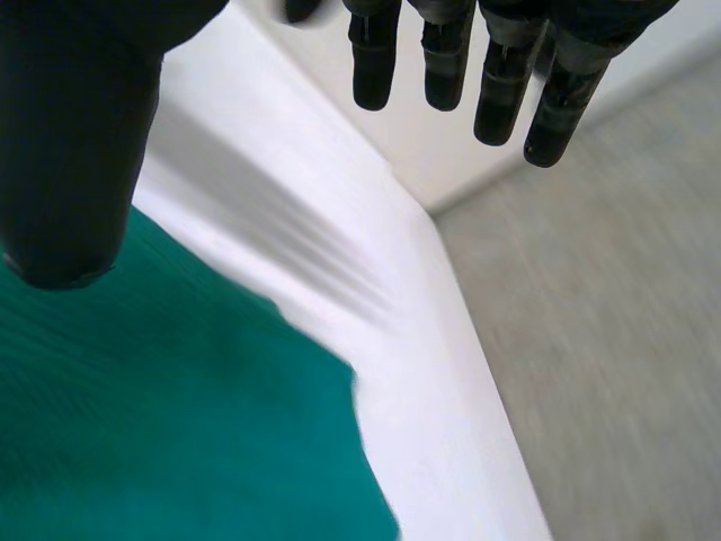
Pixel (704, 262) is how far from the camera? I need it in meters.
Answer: Looks like 0.581 meters.
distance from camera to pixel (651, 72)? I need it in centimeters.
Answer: Looks like 70.6 centimeters.
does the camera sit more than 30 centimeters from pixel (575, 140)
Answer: yes
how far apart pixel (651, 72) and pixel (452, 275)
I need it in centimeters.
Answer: approx 45.4 centimeters
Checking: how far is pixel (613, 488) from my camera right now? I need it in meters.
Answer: The depth is 0.530 meters.
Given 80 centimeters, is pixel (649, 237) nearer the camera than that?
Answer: yes
